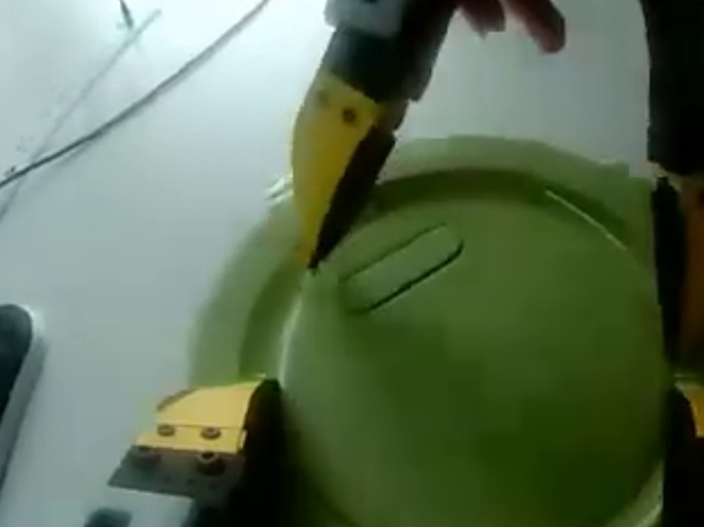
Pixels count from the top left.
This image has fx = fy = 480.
What's the range from the camera to pixel column 155, row 126? Answer: 32.0 centimetres
At what distance from the camera does pixel column 523, row 91 appear? Answer: 28.2 centimetres
Pixel column 246, row 455 and pixel column 344, row 89: which one is nearer to the camera? Answer: pixel column 246, row 455
Estimate how far from the lens pixel column 280, row 289 is. Answer: 14.8 centimetres
